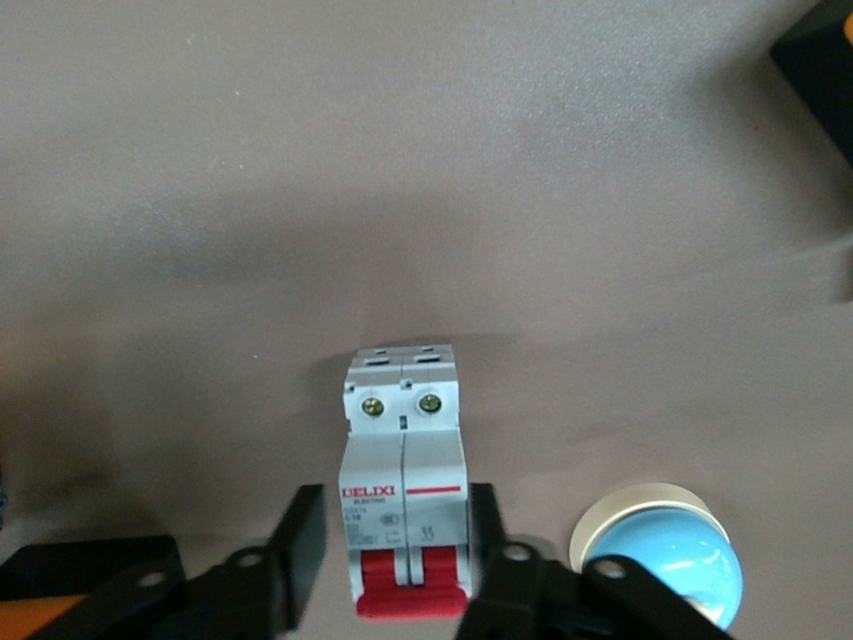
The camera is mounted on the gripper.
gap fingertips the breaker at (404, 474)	3 cm
